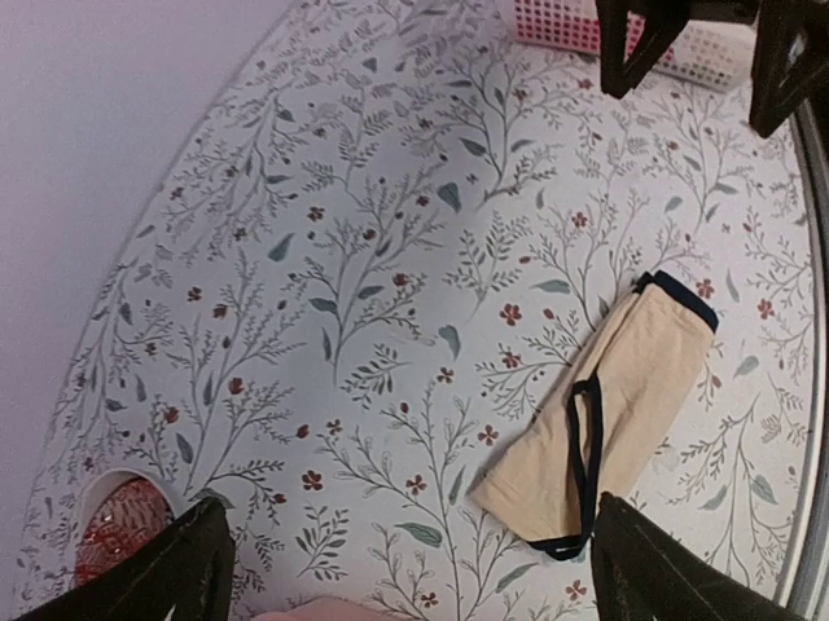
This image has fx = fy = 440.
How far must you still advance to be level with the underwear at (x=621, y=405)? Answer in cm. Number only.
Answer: 16.0
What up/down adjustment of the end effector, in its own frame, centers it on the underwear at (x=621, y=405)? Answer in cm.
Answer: down: 9.7
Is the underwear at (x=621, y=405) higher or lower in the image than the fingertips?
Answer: higher
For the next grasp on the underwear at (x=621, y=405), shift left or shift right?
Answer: right
